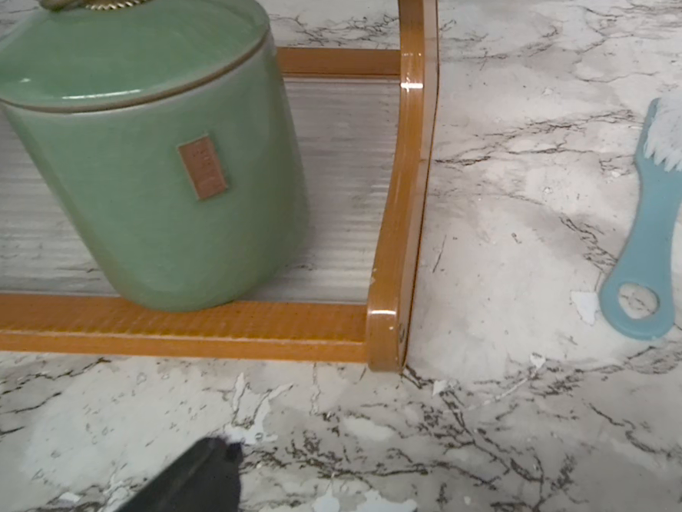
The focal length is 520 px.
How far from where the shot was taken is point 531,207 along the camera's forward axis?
0.782 ft

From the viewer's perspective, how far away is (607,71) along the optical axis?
0.968 ft

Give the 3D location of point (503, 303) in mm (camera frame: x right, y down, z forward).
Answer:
(68, 18, 209)

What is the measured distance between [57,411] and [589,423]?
0.613 ft

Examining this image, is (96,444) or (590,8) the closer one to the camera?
(96,444)

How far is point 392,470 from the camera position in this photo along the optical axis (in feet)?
0.597

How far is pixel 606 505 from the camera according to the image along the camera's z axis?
16.1 centimetres

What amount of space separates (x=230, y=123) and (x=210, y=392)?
0.316 feet

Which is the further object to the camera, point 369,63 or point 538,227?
point 369,63

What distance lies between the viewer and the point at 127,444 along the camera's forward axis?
20.7cm

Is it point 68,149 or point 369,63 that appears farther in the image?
point 369,63

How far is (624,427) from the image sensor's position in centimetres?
17.3

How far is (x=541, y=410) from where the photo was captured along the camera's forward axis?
18.2 centimetres

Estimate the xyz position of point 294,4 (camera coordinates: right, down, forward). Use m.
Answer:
(-0.033, -0.179, 0.393)

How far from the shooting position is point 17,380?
23.1cm

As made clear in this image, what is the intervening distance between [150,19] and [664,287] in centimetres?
20.8

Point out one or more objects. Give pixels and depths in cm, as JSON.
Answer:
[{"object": "blue brush", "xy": [657, 212], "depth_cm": 22.1}]

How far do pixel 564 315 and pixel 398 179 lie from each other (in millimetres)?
85
